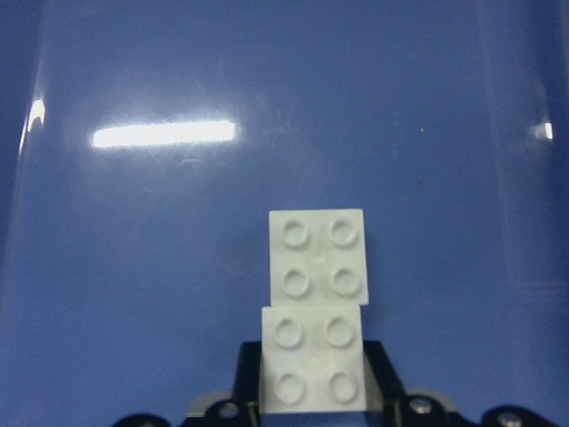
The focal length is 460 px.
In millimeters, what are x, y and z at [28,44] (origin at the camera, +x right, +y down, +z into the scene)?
(-105, -69, 183)

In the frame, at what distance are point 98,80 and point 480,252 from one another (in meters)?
0.164

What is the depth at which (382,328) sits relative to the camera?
0.167 m

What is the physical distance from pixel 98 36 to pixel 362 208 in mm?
129

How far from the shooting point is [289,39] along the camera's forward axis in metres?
0.187

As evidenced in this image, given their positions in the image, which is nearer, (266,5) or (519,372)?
(519,372)

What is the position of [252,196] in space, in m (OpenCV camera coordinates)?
(-0.012, -0.007, 0.175)

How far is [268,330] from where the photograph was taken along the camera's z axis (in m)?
0.147

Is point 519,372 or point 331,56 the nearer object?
point 519,372

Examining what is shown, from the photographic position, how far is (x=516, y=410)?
10.7cm

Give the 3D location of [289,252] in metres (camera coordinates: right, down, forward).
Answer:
(0.002, 0.013, 0.151)

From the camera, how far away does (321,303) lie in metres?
0.148

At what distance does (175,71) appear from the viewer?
0.605 feet

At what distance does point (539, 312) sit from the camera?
6.64 inches

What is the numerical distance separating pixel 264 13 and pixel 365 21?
0.042m

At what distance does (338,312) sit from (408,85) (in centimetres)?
9.7

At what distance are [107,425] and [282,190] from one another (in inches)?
4.12

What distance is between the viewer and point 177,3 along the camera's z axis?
19.0 centimetres

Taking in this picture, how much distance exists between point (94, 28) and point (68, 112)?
38 mm

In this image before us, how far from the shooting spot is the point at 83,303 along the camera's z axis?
0.167m

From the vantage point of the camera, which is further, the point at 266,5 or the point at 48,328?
the point at 266,5
